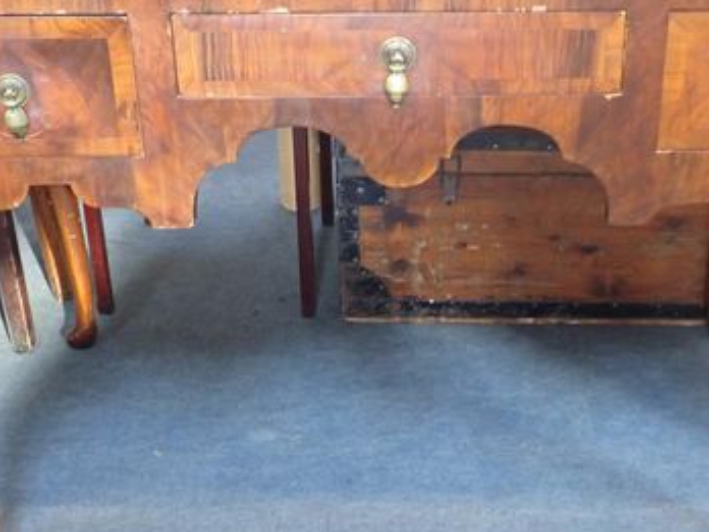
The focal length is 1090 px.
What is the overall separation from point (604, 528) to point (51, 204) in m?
0.91

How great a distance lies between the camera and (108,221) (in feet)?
6.94

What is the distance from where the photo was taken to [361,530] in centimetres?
135

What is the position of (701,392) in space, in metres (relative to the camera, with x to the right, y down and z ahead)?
(0.51, 0.18, 1.57)

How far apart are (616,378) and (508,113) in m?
0.74

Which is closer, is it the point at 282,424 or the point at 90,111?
the point at 90,111

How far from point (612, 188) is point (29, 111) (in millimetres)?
539

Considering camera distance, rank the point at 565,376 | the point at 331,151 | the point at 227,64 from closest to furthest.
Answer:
the point at 227,64
the point at 565,376
the point at 331,151

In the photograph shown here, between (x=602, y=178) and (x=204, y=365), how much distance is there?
838mm

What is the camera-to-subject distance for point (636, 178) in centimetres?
101

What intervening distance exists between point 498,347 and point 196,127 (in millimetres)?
816

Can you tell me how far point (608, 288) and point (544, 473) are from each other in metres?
0.39

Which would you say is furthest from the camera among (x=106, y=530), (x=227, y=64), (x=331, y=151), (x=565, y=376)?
(x=331, y=151)

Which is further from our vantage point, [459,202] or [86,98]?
[459,202]

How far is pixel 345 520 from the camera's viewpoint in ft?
4.48

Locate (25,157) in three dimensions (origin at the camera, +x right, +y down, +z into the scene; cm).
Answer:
(-30, -10, 102)

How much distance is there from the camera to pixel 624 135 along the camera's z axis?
3.24ft

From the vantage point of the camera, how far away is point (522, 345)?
66.4 inches

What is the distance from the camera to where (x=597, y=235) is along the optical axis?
165cm

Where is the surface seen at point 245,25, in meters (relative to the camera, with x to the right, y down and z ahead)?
(-0.09, -0.21, 0.95)

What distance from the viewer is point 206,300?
6.05 feet

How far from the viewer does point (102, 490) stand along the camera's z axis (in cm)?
143

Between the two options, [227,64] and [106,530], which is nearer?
[227,64]
